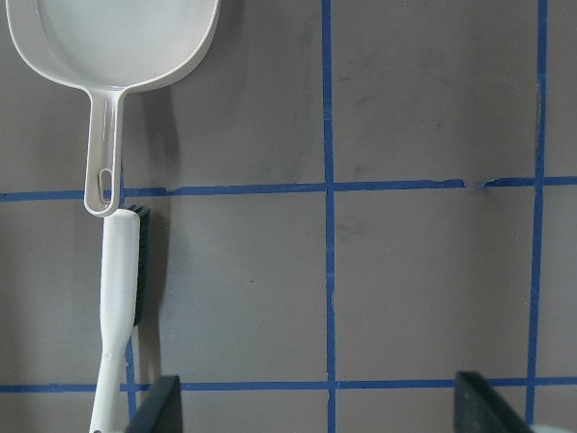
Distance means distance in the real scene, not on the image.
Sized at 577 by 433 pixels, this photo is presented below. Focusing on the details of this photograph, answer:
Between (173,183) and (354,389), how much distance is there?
1.073 feet

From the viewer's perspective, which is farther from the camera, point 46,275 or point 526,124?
point 46,275

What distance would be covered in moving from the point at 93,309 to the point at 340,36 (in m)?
0.431

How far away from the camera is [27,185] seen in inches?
20.55

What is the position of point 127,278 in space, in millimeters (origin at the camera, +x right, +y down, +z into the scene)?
(-173, 67, 478)

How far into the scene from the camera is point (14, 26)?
450mm

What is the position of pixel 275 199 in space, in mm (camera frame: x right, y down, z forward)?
(-15, -20, 518)

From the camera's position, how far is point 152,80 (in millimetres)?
471

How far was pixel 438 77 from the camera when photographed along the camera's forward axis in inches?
19.65

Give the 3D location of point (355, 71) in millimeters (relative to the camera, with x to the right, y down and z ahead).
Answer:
(74, -163, 500)

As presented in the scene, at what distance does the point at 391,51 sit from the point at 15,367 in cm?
58.7

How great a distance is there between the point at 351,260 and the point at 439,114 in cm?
19.3

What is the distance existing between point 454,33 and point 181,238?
386mm

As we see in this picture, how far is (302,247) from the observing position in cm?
52.3

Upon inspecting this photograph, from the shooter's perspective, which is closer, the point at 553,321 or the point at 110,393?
the point at 110,393

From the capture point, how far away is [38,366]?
0.547 metres

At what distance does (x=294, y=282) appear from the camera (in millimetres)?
528

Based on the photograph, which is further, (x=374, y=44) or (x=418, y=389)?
(x=418, y=389)

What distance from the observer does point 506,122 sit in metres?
0.502

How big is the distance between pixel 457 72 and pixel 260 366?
1.347ft

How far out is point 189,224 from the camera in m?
0.524
